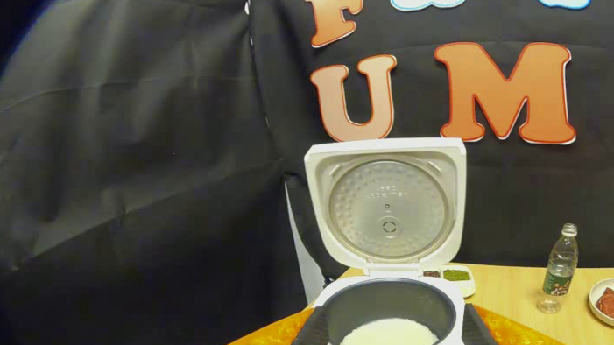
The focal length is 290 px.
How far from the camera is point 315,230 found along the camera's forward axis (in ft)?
3.898

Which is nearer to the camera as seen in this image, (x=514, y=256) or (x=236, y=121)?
(x=514, y=256)

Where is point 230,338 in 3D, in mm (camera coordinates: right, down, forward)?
(-345, 680, 872)

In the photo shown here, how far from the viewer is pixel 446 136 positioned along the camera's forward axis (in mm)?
680

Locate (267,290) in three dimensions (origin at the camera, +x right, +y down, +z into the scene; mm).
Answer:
(-193, 544, 1081)

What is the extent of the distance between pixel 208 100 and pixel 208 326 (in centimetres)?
87.0

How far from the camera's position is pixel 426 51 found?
26.57 inches

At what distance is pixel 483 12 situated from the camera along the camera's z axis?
535 mm

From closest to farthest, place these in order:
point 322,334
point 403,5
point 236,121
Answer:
point 322,334, point 403,5, point 236,121

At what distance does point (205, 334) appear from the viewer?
2.577 ft

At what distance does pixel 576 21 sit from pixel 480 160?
0.546 meters

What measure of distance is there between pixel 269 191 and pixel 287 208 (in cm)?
14.2

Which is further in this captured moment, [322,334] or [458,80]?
[458,80]

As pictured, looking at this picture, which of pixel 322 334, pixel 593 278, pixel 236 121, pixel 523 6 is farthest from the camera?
pixel 236 121

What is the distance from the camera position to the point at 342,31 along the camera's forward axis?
2.842 feet

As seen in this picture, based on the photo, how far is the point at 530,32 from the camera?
0.459 metres

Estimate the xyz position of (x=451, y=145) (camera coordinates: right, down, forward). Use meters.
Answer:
(0.189, -0.044, 0.336)

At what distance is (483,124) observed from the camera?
0.601m

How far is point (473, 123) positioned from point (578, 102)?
293 mm

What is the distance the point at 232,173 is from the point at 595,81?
113.2cm

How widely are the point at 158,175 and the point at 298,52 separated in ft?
2.330

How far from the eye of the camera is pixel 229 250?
927 millimetres

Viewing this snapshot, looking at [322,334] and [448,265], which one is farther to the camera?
[448,265]
